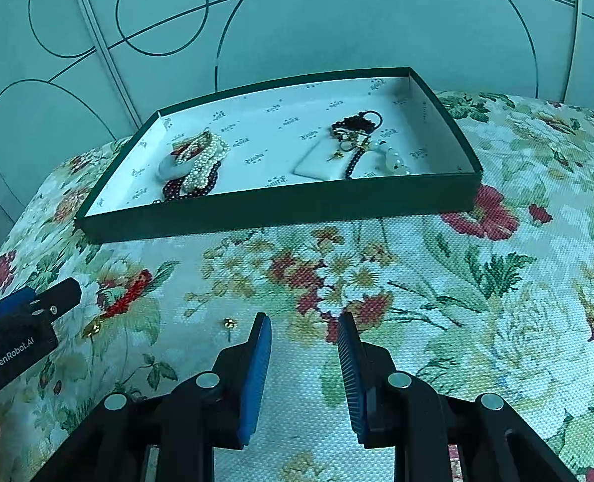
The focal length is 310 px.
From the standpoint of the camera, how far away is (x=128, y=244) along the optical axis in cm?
24.0

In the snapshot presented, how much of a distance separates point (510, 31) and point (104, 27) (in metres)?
0.586

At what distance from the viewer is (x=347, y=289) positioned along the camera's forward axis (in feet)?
0.571

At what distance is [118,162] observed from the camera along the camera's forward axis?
0.290 metres

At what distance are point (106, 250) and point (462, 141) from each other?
310mm

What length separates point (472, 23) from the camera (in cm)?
27.9

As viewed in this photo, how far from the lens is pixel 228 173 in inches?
10.76

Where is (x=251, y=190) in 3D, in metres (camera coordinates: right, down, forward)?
(-0.029, -0.032, 0.191)

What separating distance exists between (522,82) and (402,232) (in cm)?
38.0

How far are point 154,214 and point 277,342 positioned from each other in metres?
0.134

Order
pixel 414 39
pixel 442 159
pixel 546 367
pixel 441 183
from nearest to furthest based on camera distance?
pixel 546 367
pixel 441 183
pixel 442 159
pixel 414 39

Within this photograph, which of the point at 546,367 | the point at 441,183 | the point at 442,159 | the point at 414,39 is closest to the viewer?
the point at 546,367

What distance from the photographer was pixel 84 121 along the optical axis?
44.3 cm

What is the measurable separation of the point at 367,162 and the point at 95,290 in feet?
0.820

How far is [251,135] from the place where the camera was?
0.315m

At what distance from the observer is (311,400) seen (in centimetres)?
13.5

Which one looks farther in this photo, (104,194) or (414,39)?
(414,39)

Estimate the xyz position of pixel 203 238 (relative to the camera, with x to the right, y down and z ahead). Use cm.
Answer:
(-7.1, -0.2, 22.5)

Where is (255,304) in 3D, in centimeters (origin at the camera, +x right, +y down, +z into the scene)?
(-2.4, 3.7, 17.8)

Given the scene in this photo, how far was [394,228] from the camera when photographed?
19.6 cm

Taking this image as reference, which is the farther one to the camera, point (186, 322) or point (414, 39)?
point (414, 39)

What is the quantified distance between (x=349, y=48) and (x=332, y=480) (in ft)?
1.420

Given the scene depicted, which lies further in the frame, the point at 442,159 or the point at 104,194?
the point at 104,194
